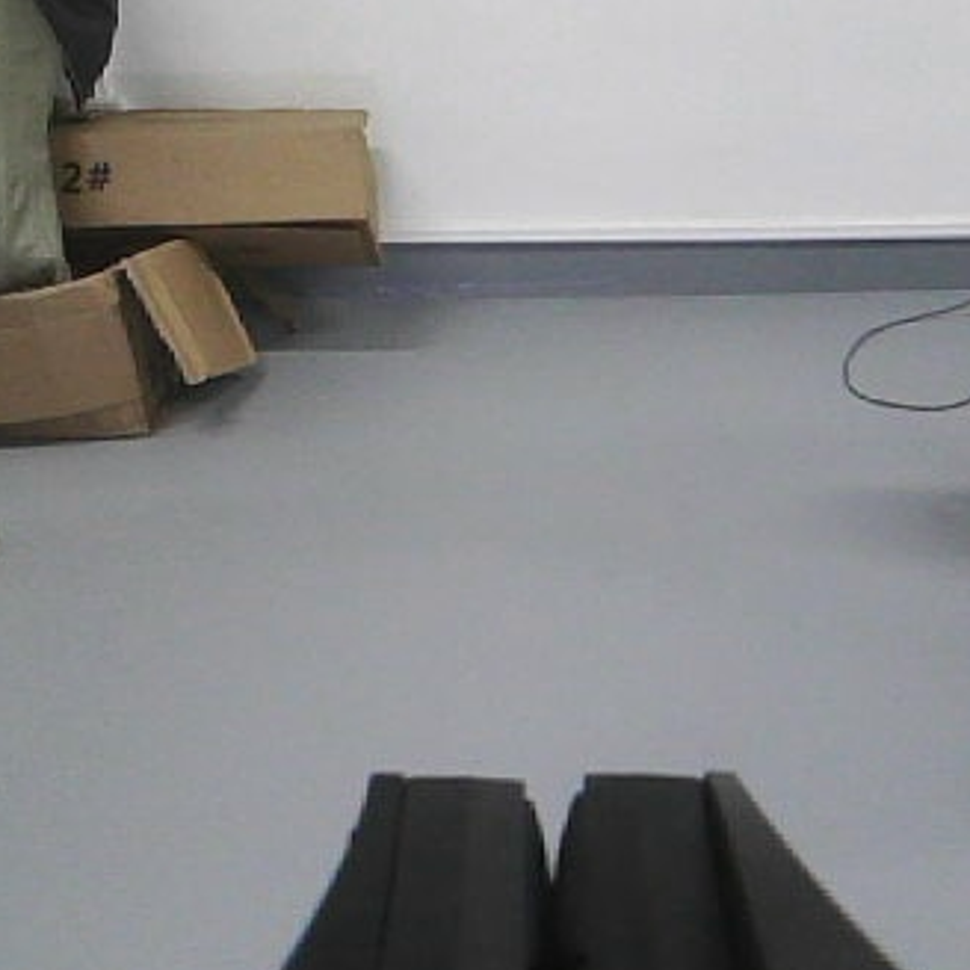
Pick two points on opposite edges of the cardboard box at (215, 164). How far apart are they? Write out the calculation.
Actual span ≈ 25.4 cm
Opposite edges: (215, 110), (215, 261)
Span in pixels = 261 - 110 = 151 px
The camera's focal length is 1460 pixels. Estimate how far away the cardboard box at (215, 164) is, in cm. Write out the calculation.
Distance = focal length · actual span / span in pixels = 1460 · 25.4 / 151 = 245.6 cm
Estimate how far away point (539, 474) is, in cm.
209.1
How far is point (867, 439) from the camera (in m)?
2.18
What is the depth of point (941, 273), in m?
2.67
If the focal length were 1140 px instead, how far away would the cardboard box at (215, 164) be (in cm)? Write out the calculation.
Distance = focal length · actual span / span in pixels = 1140 · 25.4 / 151 = 191.8 cm
